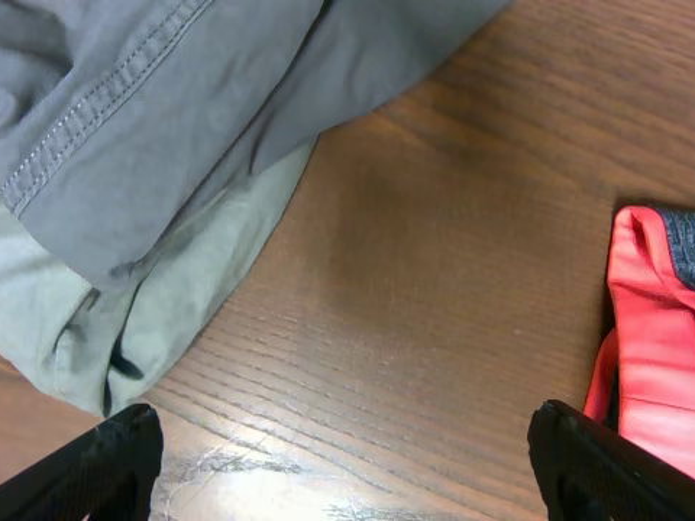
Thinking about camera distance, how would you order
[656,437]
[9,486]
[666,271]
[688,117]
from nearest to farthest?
[9,486] → [656,437] → [666,271] → [688,117]

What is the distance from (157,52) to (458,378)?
203 mm

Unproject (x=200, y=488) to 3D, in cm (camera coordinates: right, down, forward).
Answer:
(-7.6, 11.8, 24.2)

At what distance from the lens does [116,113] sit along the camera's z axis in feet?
0.555

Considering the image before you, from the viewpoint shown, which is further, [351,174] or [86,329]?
[351,174]

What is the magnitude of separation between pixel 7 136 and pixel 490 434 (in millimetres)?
248

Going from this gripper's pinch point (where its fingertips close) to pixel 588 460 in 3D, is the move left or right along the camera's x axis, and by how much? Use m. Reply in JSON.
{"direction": "right", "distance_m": 0.039}

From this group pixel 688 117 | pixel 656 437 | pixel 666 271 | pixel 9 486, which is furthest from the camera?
pixel 688 117

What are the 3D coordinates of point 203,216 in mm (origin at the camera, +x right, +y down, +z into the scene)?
(-70, -22, 230)

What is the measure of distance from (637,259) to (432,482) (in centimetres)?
15.5

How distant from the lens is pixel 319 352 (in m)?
0.248

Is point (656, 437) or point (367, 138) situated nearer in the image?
point (656, 437)

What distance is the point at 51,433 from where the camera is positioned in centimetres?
24.4

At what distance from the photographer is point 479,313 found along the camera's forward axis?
0.250m

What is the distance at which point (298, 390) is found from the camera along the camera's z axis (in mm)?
246

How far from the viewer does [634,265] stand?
0.239 meters

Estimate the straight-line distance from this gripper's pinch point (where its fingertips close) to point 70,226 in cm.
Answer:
13.9

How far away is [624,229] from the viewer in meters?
0.244

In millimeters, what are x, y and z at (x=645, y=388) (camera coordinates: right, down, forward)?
(133, 57, 208)

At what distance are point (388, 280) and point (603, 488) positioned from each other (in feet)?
0.602

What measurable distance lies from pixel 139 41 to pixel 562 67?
0.219 metres

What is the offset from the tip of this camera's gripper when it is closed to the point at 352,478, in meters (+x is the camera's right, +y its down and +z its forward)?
(0.004, 0.079, 0.147)

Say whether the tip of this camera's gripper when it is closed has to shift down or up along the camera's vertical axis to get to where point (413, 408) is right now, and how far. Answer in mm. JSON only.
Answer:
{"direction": "down", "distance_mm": 44}

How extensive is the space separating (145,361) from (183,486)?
0.072 meters

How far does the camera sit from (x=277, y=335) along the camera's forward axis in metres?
0.249

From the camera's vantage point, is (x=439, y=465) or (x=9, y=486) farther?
(x=439, y=465)

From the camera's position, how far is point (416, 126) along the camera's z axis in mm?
260
